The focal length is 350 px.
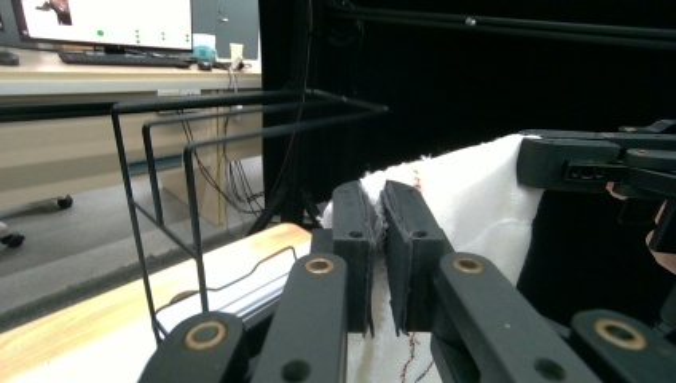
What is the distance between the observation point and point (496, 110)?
107.3cm

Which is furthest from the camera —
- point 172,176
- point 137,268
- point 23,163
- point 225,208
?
point 172,176

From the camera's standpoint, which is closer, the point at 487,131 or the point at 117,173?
the point at 487,131

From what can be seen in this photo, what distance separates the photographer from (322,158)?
1558 mm

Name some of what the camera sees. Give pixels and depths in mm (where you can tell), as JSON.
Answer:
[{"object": "rack", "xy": [192, 160]}, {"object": "fabric", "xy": [469, 192], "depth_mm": 150}]

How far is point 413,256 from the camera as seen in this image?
0.258 ft

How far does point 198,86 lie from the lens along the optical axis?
4.616ft

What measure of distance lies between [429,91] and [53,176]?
133.0 cm

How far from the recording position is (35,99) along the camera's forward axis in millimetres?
1044

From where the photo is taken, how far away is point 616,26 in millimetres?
801

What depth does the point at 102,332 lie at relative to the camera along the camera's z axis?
1.307ft

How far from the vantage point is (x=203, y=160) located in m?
1.568

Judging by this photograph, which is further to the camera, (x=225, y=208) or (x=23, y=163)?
(x=225, y=208)

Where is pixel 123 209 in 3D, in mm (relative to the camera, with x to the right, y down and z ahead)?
(-1106, 93, 1769)

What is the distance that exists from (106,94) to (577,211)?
4.966ft

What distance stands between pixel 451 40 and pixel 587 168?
1.101 metres

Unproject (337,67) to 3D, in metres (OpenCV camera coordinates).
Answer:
(-0.006, -0.511, 1.427)

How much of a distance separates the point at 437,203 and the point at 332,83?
140.8 cm
